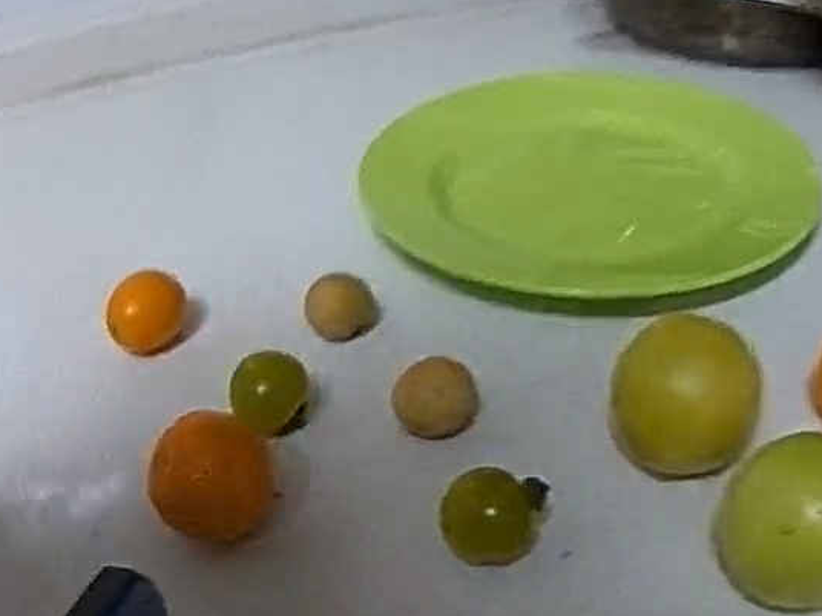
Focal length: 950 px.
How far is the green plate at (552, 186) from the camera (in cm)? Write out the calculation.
True span ≈ 21.6 cm
Edges: (359, 187), (821, 187)
Span in pixels = 821 − 359 = 462 px
Depth = focal length × true span / span in pixels = 950 × 21.6 / 462 = 44.4 cm
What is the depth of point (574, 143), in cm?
49.5
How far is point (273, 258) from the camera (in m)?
0.42
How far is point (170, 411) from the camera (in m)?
0.34
